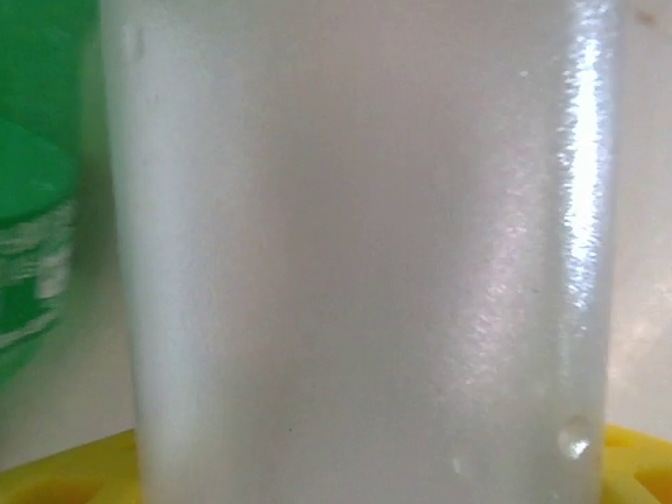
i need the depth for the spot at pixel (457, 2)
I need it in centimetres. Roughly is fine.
Around 5 cm
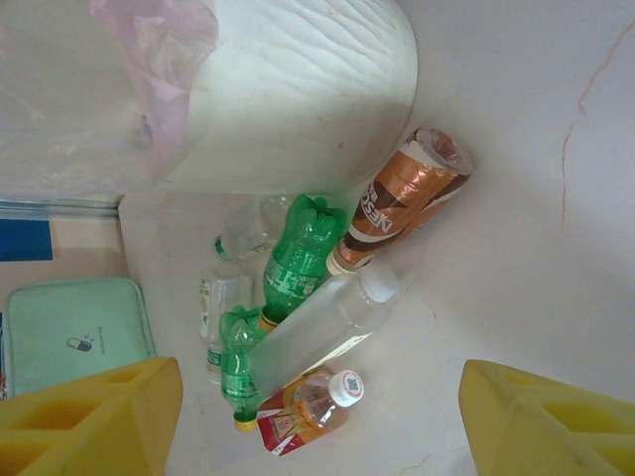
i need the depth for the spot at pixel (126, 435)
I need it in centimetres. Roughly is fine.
Around 7 cm
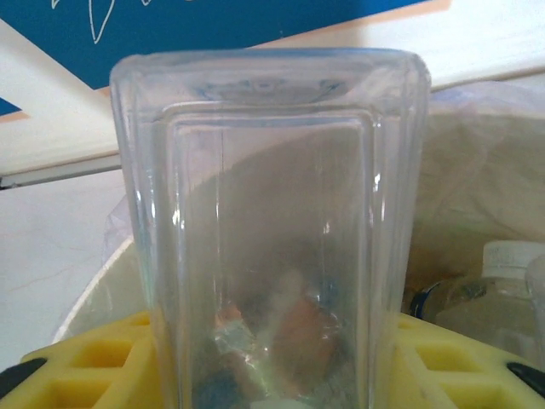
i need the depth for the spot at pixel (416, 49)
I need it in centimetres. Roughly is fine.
Around 36 cm
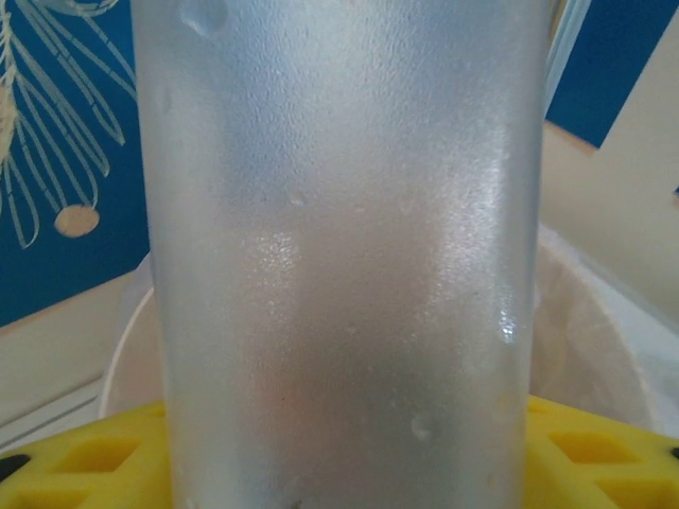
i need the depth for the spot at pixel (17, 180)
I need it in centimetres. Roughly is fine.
Around 34 cm
